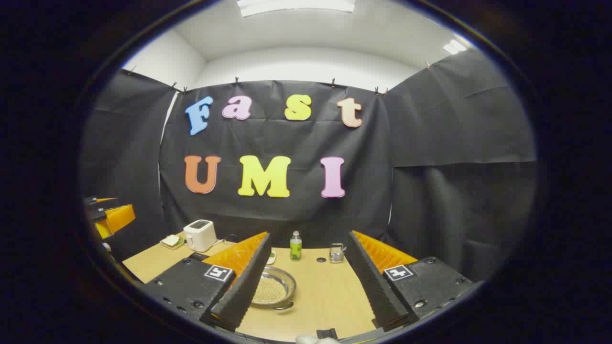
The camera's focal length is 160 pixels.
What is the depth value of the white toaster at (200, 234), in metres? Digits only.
0.636
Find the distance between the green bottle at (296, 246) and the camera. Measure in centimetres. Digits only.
71.0
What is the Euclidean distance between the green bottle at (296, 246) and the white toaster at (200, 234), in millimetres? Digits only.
544
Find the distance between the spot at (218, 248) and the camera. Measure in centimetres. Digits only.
72.4
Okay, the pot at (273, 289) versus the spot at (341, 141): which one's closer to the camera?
pot at (273, 289)
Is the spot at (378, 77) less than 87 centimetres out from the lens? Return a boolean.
False
